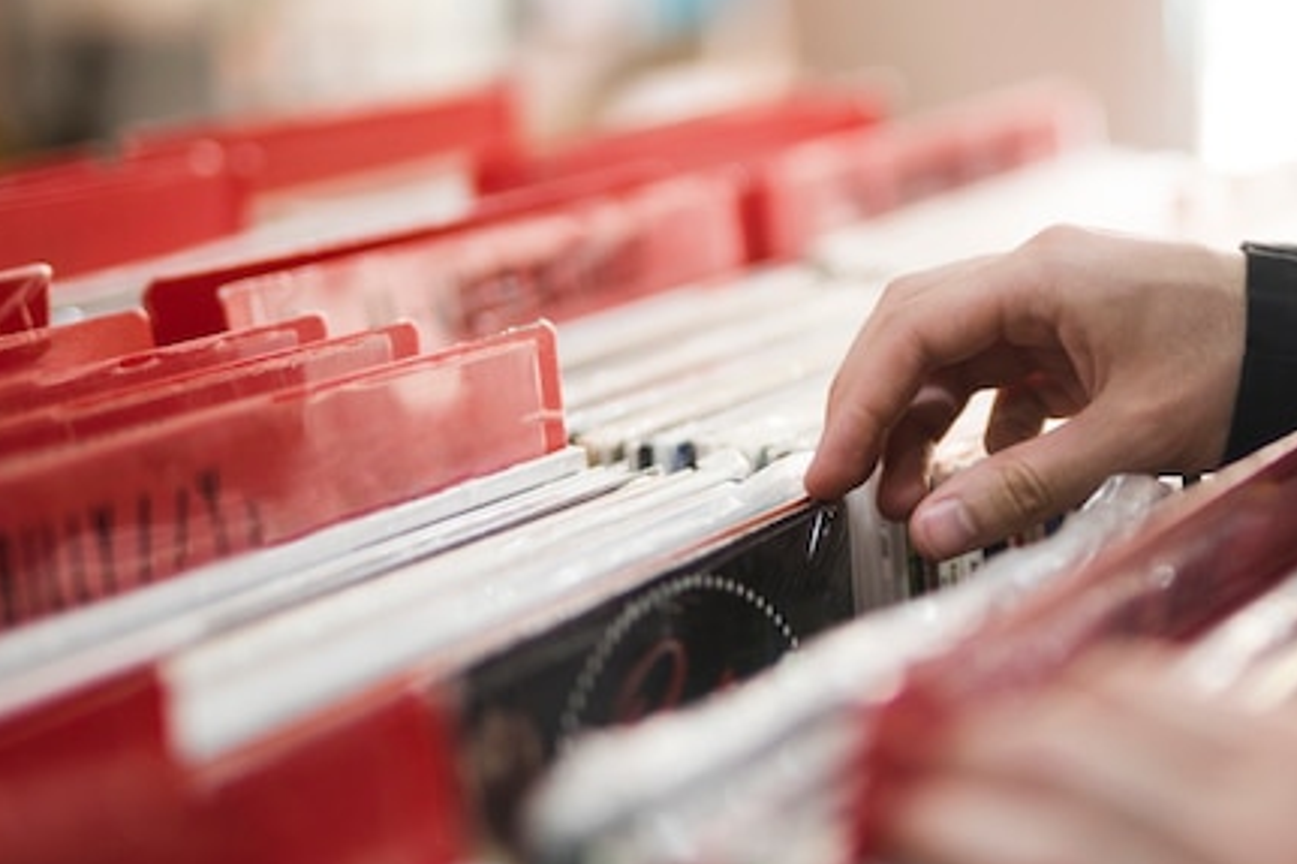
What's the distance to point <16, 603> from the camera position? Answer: 47.7in
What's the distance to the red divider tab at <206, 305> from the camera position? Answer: 59.2in
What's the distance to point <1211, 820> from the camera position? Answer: 40.8in
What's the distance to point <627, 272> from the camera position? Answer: 69.9in
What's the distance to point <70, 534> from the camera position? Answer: 48.3in
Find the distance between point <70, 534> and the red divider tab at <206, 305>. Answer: 11.7in
